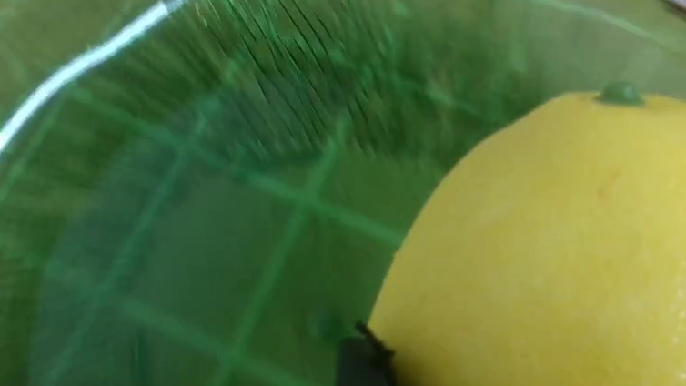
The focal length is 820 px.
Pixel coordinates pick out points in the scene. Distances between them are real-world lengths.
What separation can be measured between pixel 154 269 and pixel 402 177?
0.244 feet

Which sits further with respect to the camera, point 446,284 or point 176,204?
point 176,204

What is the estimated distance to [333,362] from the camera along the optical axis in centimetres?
21.1

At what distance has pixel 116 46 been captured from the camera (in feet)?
0.783

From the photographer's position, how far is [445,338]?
0.326 ft

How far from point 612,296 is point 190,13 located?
0.179 metres

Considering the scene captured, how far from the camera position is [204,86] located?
244 mm

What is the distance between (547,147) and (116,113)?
162mm

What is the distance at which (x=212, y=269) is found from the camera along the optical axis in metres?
0.222

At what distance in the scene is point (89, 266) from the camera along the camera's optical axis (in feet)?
0.727

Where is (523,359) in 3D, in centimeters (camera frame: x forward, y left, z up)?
(9.4, -2.0, -1.9)

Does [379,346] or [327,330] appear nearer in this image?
[379,346]

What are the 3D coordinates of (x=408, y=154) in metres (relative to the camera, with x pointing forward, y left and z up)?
(0.239, -0.019, 0.011)

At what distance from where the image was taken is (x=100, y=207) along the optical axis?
0.756ft

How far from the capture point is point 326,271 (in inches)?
8.74

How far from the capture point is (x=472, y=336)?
0.098m

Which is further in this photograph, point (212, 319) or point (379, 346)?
point (212, 319)

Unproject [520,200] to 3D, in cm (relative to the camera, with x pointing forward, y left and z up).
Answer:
(10.3, -2.2, -0.1)

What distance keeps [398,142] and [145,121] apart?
75 mm
